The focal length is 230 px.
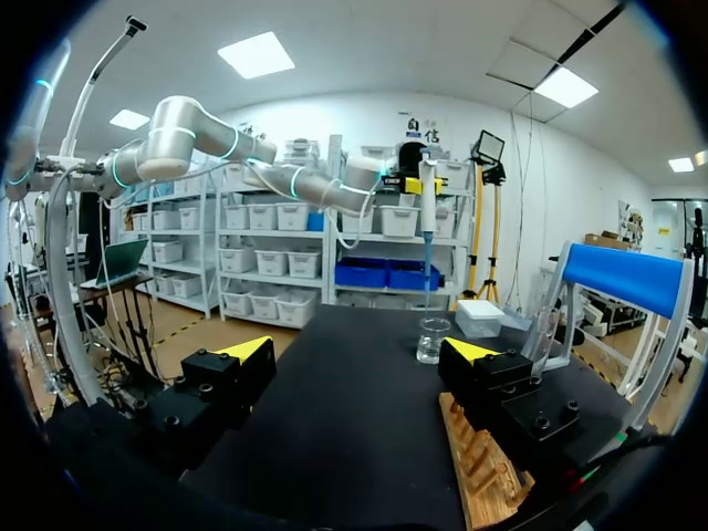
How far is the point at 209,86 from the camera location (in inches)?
67.13

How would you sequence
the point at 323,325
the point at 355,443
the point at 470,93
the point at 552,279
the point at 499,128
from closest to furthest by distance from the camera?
the point at 355,443
the point at 552,279
the point at 323,325
the point at 470,93
the point at 499,128

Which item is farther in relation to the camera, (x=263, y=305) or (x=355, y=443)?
(x=263, y=305)

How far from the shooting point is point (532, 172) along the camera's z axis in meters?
2.08

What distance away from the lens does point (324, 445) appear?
0.726ft

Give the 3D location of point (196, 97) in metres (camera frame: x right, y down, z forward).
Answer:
(-2.030, -2.013, 1.841)

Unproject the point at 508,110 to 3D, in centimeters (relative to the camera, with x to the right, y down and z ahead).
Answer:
(184.0, -183.7, 199.5)

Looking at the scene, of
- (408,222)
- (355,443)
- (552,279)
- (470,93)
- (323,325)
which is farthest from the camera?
(470,93)

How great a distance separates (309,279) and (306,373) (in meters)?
1.69

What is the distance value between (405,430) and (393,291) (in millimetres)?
1628

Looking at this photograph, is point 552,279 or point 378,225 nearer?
point 552,279

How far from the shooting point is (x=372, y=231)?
6.456ft

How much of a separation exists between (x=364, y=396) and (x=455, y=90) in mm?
2826

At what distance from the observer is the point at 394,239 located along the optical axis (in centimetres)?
183.1

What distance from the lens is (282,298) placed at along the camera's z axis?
204.2 centimetres

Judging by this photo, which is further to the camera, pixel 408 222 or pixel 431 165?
pixel 408 222

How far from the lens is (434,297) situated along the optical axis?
2.25m

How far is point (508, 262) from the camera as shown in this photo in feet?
7.31

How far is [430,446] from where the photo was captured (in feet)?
0.71

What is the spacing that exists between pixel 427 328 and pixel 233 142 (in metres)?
0.67

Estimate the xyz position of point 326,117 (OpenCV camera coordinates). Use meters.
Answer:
(-0.362, -1.596, 2.278)

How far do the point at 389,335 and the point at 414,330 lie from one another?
7.6 centimetres

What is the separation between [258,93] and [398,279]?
104.56 inches
